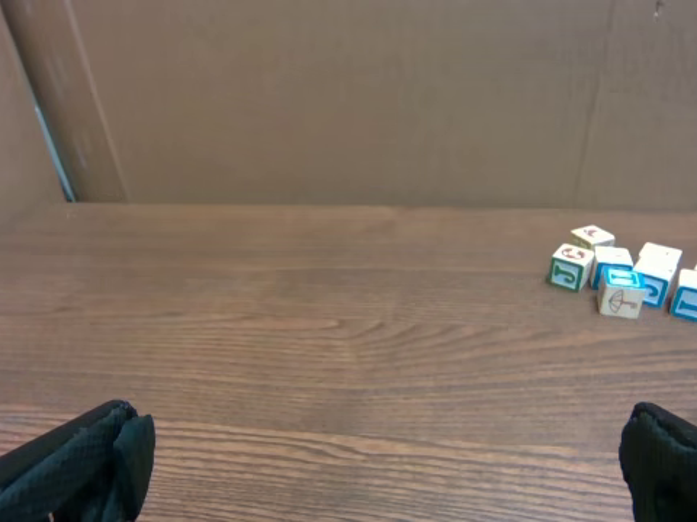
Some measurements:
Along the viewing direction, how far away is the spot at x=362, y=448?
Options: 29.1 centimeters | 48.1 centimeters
29.1 centimeters
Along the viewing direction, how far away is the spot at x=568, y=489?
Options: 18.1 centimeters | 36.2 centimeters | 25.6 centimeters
25.6 centimeters
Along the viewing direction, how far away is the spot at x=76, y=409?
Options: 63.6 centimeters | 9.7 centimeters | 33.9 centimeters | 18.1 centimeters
33.9 centimeters
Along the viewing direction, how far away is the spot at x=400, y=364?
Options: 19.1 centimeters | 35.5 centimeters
35.5 centimeters
